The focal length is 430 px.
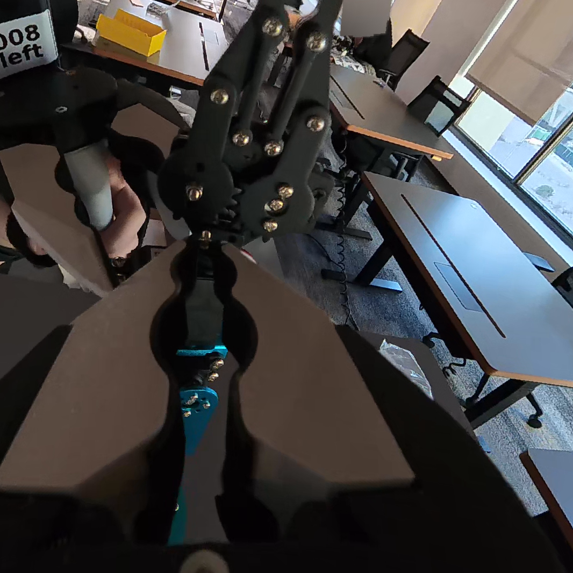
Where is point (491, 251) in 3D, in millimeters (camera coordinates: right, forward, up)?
(913, 2232, 172)

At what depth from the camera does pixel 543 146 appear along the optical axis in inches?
162.05

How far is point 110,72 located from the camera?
87.89 inches

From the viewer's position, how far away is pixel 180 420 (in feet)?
0.242

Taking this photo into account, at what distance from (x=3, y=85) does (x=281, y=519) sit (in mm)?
246

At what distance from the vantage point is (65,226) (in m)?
0.149

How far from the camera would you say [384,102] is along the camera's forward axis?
311.0 centimetres

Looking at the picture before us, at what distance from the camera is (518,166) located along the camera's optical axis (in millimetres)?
4376

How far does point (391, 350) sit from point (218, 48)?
2.520 meters

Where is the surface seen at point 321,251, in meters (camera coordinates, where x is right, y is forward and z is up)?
(0.186, 2.913, 0.238)

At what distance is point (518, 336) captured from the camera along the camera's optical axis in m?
1.760

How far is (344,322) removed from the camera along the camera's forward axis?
98.15 inches

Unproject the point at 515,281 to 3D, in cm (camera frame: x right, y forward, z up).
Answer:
(95.3, 210.0, 2.9)

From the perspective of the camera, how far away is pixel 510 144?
446.8cm
